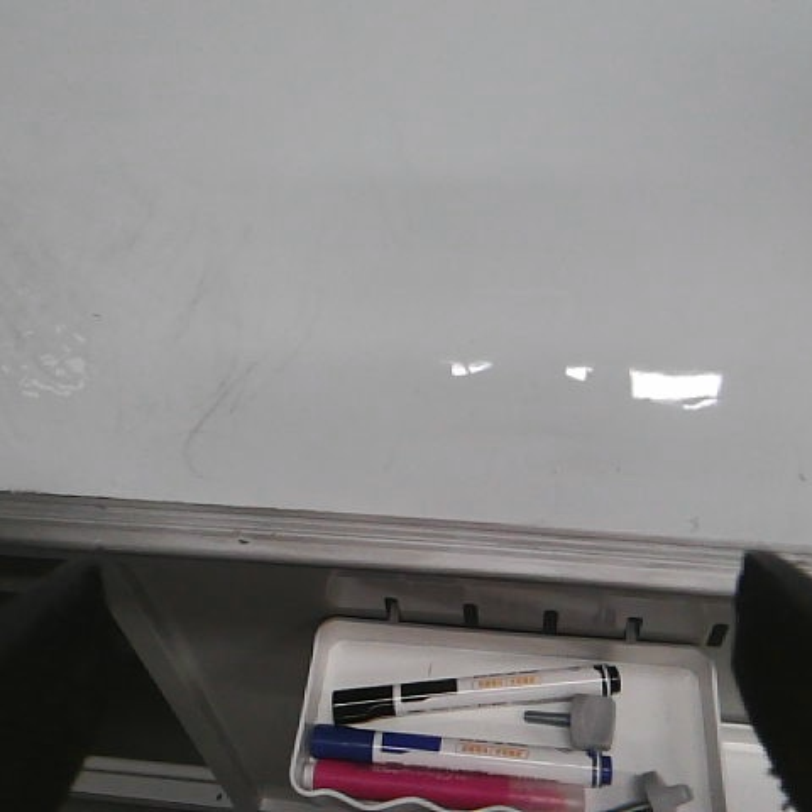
Input: whats the distance gripper tips -> the small white tray @ (x=674, y=652)
Tell me briefly.
Output: From the fingertips, the distance to the small white tray @ (x=674, y=652) comes to 32.7 cm.
